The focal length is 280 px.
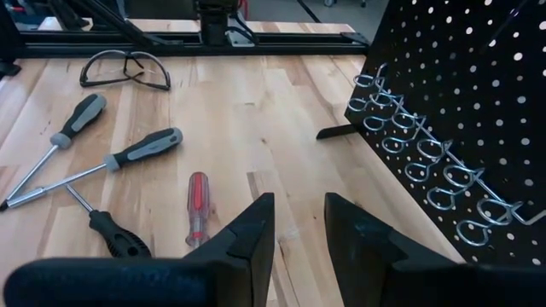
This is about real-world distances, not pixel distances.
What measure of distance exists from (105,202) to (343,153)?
0.330m

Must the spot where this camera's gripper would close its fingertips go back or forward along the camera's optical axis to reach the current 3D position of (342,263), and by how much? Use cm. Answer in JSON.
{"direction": "back", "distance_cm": 2.4}

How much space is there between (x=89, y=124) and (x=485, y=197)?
0.503m

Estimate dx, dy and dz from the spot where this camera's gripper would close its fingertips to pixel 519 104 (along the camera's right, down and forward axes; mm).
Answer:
(193, -61, 117)

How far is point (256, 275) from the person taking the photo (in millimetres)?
62

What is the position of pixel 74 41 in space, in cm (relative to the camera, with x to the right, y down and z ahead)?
(-38.8, -22.2, 53.1)

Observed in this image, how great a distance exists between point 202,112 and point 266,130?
0.362ft

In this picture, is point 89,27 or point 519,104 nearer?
point 519,104

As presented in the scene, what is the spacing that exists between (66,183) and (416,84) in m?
0.430

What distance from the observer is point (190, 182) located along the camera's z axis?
33.8 centimetres

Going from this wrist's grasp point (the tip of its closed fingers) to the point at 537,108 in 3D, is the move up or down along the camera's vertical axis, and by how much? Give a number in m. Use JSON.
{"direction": "up", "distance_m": 0.055}

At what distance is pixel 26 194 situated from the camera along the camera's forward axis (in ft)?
1.007

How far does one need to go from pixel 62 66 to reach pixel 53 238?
1.156 feet

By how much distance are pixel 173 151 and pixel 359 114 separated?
0.276 m

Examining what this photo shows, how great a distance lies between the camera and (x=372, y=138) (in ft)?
1.305

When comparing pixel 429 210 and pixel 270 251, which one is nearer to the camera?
pixel 270 251

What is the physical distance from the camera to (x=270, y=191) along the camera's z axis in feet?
1.188

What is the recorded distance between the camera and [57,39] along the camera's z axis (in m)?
0.522

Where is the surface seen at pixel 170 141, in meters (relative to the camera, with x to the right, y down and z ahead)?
(-0.141, -0.018, 0.373)

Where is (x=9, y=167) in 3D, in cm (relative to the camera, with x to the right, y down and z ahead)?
(-32.7, 1.6, 33.7)

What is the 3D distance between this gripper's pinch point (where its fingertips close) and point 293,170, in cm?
28.3

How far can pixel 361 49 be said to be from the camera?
66.4 cm

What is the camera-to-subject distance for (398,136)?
1.154ft

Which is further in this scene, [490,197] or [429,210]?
[429,210]

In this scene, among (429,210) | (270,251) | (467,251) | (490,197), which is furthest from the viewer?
(429,210)

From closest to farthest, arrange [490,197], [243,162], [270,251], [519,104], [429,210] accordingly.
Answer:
[270,251] → [519,104] → [490,197] → [429,210] → [243,162]

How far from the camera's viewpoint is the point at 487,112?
25.1cm
